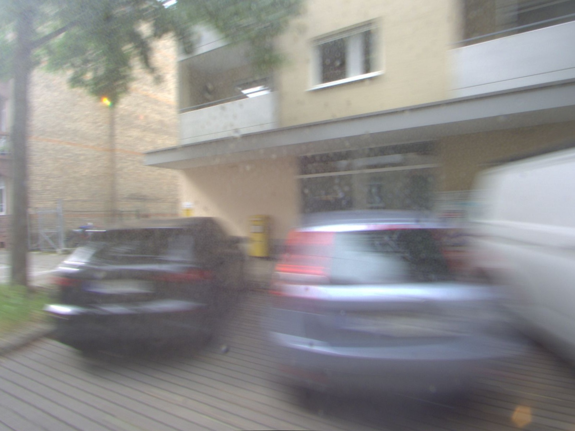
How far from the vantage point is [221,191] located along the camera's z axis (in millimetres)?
11639

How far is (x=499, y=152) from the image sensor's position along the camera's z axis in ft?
25.6

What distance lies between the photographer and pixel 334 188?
977 centimetres

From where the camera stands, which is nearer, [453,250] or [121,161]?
[453,250]

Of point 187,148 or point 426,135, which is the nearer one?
point 426,135

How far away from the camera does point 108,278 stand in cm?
330

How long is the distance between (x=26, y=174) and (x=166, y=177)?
1638 cm

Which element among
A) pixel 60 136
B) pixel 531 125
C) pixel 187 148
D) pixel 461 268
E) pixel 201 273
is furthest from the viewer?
pixel 60 136

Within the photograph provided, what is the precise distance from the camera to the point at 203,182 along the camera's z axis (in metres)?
12.0

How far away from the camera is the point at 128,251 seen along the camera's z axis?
384 cm

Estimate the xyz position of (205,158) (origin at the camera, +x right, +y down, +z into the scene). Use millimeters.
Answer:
(-2434, -1616, 10399)

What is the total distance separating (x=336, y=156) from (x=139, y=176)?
14677mm

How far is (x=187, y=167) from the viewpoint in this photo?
39.7 feet

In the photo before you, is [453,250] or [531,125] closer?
[453,250]

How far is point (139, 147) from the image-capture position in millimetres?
20721

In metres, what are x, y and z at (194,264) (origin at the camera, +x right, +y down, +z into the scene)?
(-0.94, 0.48, 3.55)

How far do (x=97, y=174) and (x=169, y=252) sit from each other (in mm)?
17928

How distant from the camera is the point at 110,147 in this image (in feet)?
64.1

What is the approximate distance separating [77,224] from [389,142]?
53.4ft

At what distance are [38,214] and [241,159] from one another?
1183 centimetres

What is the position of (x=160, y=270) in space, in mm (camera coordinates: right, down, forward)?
(-1201, 505, 3298)

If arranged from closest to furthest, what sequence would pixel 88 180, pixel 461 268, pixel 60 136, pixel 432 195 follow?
pixel 461 268 < pixel 432 195 < pixel 60 136 < pixel 88 180

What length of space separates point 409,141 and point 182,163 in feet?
22.1
